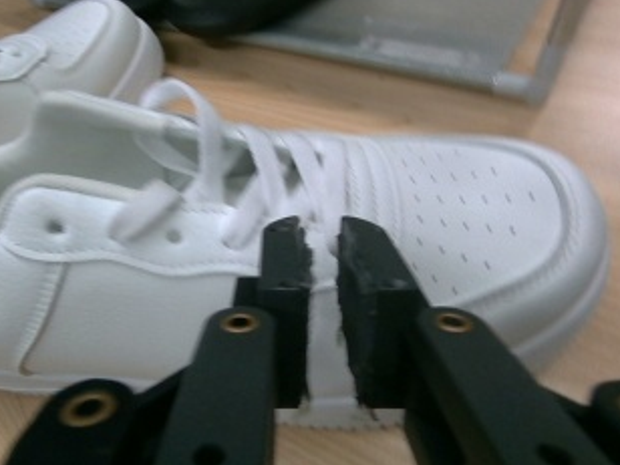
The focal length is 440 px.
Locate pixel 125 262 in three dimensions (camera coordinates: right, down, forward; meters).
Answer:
(-0.049, 0.008, 0.113)

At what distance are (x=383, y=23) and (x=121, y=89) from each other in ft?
0.584

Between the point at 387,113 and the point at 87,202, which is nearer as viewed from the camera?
the point at 87,202

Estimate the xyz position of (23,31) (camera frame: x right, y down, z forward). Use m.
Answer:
(-0.276, -0.194, 0.401)

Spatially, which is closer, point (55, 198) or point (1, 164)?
point (55, 198)

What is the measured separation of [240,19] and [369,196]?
0.217 meters

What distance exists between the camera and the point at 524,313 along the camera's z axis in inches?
4.76

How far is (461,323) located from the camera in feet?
0.242

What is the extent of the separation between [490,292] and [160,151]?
111 mm

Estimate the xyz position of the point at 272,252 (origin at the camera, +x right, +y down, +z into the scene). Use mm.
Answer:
(-8, 4, 90)

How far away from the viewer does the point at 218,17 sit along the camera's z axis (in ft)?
0.948

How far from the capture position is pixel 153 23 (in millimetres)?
347

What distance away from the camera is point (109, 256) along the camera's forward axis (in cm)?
11.2

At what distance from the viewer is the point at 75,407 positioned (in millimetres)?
56

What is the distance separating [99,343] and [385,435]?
4.19 inches

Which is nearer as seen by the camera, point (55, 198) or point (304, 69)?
point (55, 198)

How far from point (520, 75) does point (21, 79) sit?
267 millimetres

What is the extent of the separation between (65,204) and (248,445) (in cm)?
8.8

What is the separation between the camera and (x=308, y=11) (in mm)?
320

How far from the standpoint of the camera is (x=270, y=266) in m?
0.084

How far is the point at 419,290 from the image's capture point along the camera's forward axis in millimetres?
76

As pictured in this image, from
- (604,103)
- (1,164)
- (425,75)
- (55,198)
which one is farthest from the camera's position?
(425,75)

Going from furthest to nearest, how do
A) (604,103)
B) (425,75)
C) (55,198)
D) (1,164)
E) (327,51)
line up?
(327,51), (425,75), (604,103), (1,164), (55,198)
